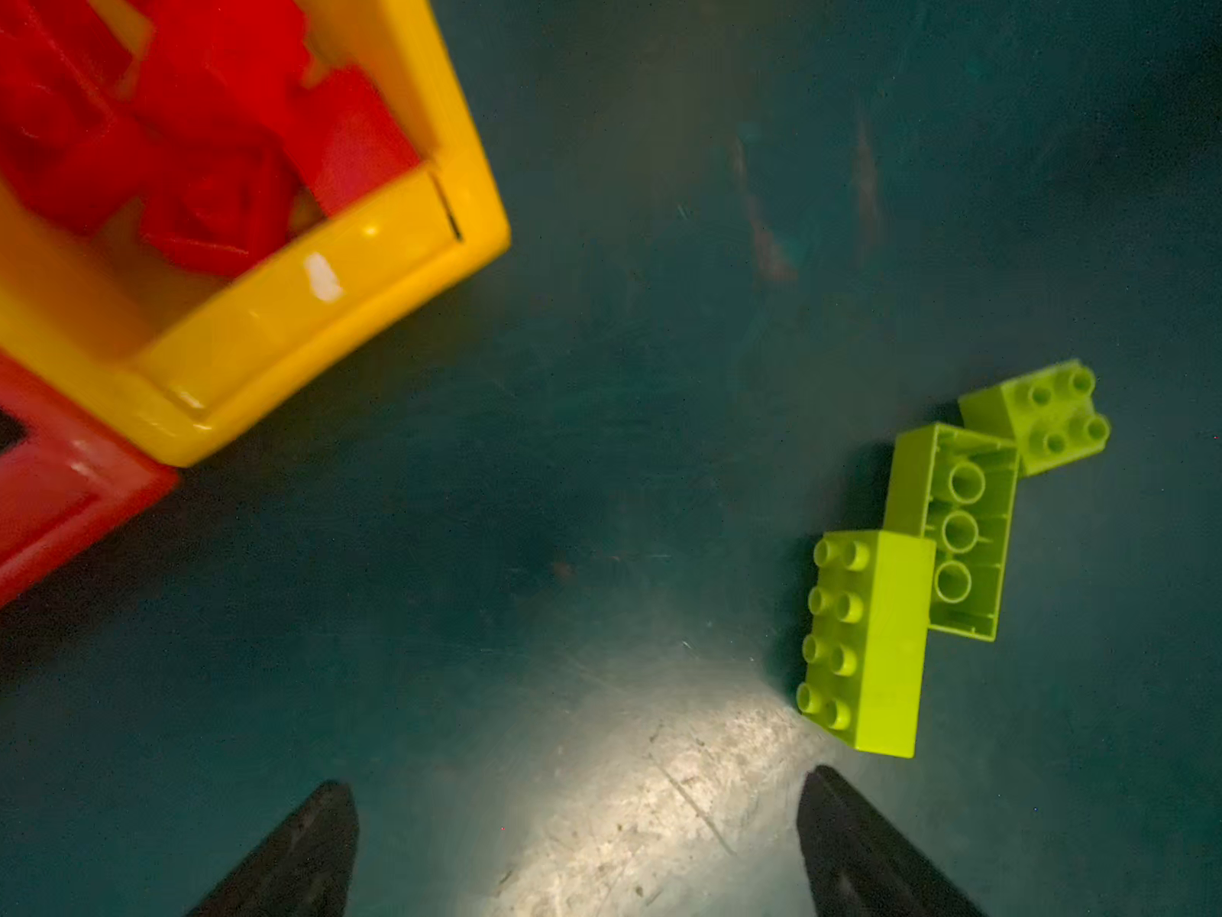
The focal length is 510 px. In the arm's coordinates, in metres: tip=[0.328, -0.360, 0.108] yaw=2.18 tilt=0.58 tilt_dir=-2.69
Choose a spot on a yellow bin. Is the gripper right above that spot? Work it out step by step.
Yellow bin: at (178, 351)
Going straight down, the gripper lands at: (548, 654)
Gap right in the picture ≈ -0.097 m
Gap up in the picture ≈ 0.083 m
Picture right, in the arm's axes = (cos(yaw), sin(yaw)) = (cos(2.18), sin(2.18)) = (-0.572, 0.820)
Picture up, in the arm's axes = (-sin(yaw), cos(yaw)) = (-0.820, -0.572)
Move = gap right × picture right + gap up × picture up = -0.097 × (-0.572, 0.820) + 0.083 × (-0.820, -0.572) = (-0.013, -0.127) m
Goal = tip + move = (0.328, -0.360) + (-0.013, -0.127) = (0.315, -0.487) m
Distance to move = √((-0.013)² + (-0.127)²) = 0.128 m
Lined up (within 0.02 m)? 0.128 ≥ 0.02, so no
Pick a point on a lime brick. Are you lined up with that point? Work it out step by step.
Lime brick: at (871, 597)
Going straight down, the gripper lands at: (548, 654)
Gap right in the picture ≈ 0.101 m
Gap up in the picture ≈ 0.019 m
Picture right, in the arm's axes = (cos(yaw), sin(yaw)) = (cos(2.18), sin(2.18)) = (-0.572, 0.820)
Picture up, in the arm's axes = (-sin(yaw), cos(yaw)) = (-0.820, -0.572)
Move = gap right × picture right + gap up × picture up = 0.101 × (-0.572, 0.820) + 0.019 × (-0.820, -0.572) = (-0.073, 0.072) m
Goal = tip + move = (0.328, -0.360) + (-0.073, 0.072) = (0.255, -0.288) m
Distance to move = √((-0.073)² + 0.072²) = 0.103 m
Lined up (within 0.02 m)? 0.103 ≥ 0.02, so no
